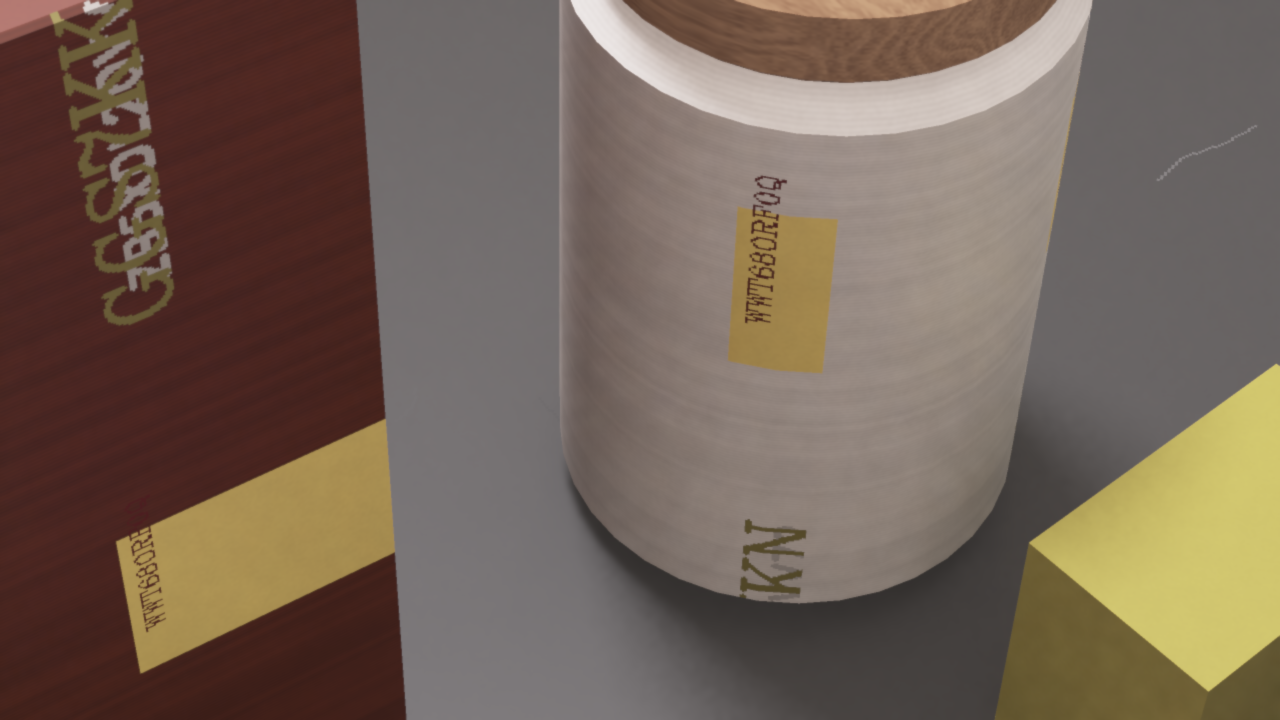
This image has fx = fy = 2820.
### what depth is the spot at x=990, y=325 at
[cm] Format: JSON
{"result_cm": 42.3}

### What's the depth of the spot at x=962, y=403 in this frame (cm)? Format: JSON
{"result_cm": 43.2}

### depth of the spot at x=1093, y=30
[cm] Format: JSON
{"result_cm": 56.2}

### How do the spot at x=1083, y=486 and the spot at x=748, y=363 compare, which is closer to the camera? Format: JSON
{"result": "spot at x=748, y=363"}

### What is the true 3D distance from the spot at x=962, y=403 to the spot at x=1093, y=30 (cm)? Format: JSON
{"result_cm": 15.4}

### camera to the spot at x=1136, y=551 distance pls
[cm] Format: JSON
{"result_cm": 41.4}

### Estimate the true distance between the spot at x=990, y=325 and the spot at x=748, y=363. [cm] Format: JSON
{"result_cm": 3.8}

